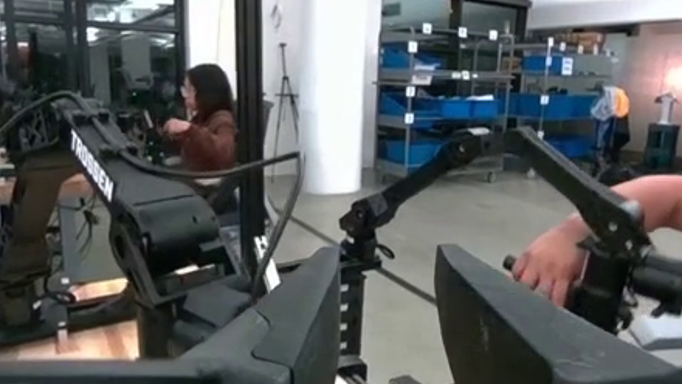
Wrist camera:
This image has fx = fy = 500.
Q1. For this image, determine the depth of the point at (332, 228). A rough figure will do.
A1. About 13 ft from the camera.

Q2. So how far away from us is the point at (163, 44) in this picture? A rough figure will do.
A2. Looks like 15 ft.

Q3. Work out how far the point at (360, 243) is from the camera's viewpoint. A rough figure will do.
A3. Its depth is about 3 ft.

